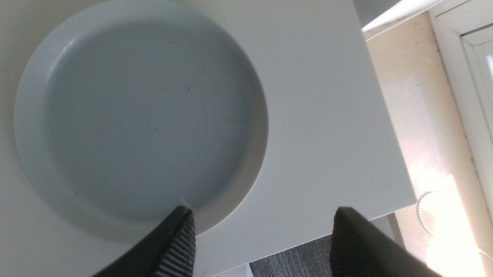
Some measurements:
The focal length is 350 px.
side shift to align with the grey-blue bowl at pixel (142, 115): 4 inches left.
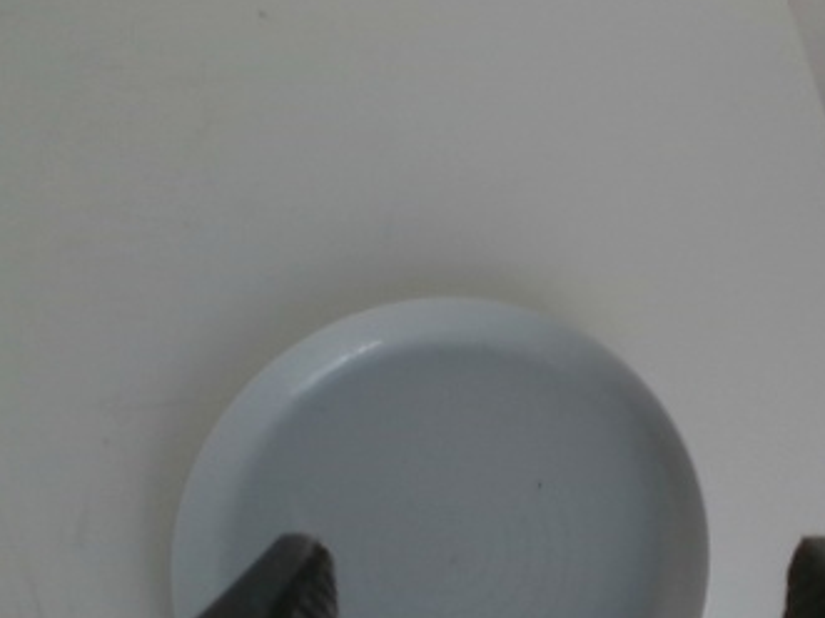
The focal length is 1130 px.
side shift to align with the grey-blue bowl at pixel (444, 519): 1 inch left.
